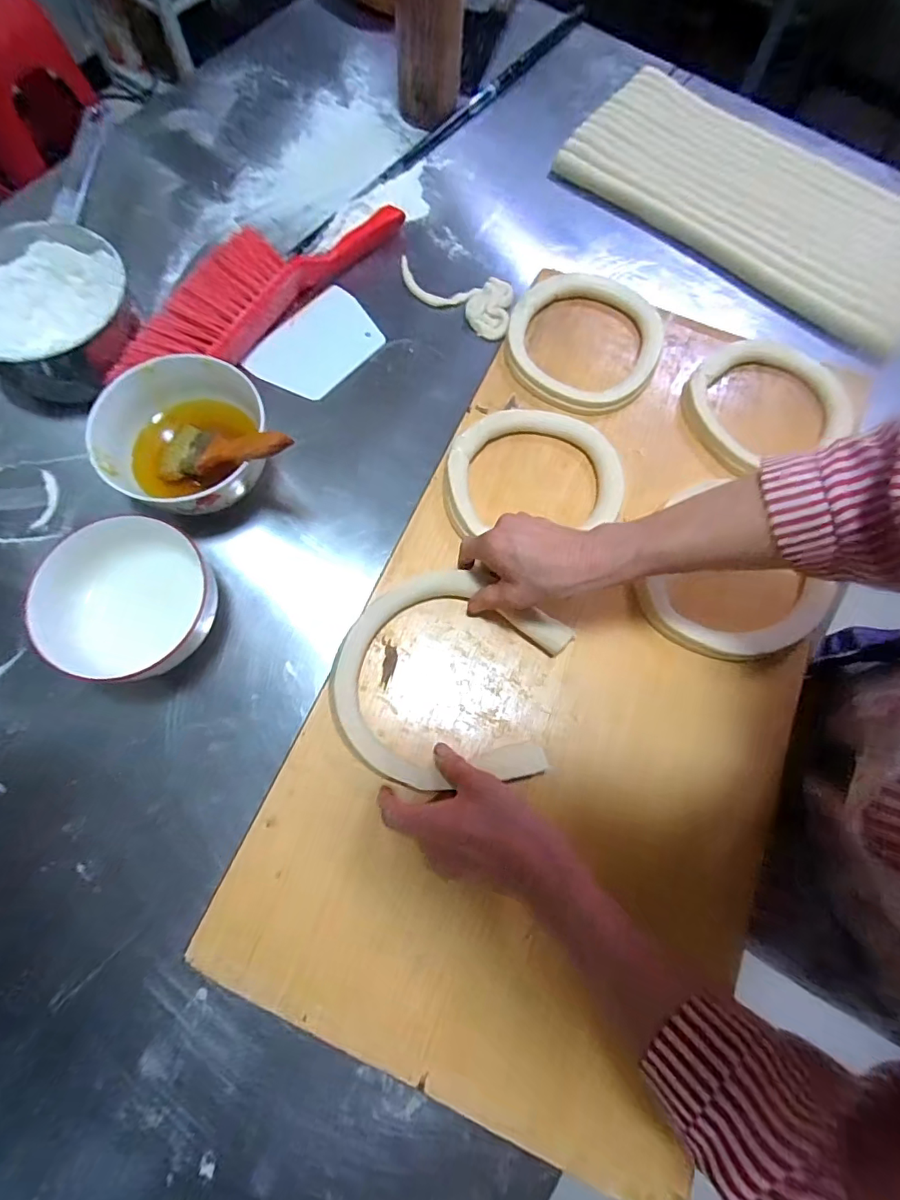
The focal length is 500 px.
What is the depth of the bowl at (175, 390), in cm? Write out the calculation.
Edges: (85, 428), (266, 428)
Physical size ~ 17.0 cm
Size in the image = 266 - 85 = 181 px
Distance = focal length * physical size / size in the image = 500 * 17.0 / 181 = 47.0 cm
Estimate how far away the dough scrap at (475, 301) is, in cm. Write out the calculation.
Edges: (400, 273), (514, 301)
Physical size ~ 13.5 cm
Size in the image = sqrt((514 - 400)**2 + (301 - 273)**2) = 117 px
Distance = focal length * physical size / size in the image = 500 * 13.5 / 117 = 57.7 cm
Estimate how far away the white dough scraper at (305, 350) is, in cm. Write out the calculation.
Edges: (261, 381), (357, 300)
Physical size ~ 13.9 cm
Size in the image = sqrt((357 - 261)**2 + (381 - 300)**2) = 126 px
Distance = focal length * physical size / size in the image = 500 * 13.9 / 126 = 55.2 cm
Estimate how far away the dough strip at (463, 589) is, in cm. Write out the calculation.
Edges: (342, 640), (572, 640)
Physical size ~ 20.7 cm
Size in the image = 572 - 342 = 230 px
Distance = focal length * physical size / size in the image = 500 * 20.7 / 230 = 45.0 cm
